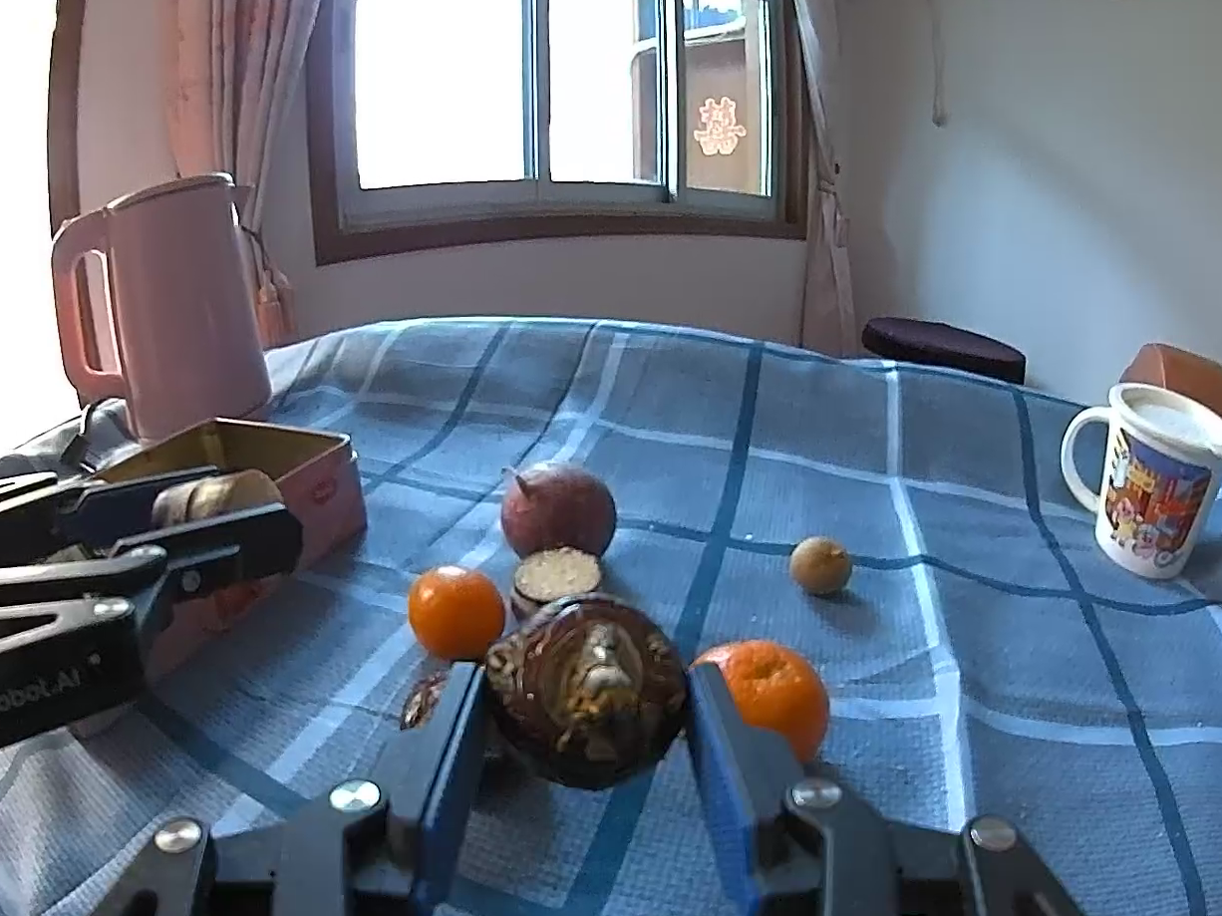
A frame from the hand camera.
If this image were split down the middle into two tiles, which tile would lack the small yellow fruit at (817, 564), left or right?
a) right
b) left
b)
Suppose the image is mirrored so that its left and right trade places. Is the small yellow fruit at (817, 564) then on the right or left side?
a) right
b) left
b)
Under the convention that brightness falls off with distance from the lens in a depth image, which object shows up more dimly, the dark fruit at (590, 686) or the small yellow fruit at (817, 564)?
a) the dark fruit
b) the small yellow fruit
b)
